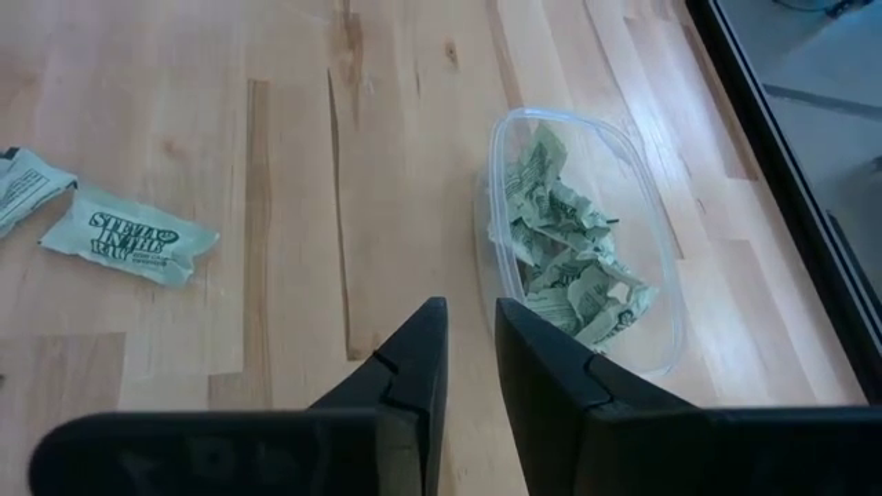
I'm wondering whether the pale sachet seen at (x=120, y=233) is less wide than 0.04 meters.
yes
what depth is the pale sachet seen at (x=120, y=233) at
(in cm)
about 18.6 centimeters
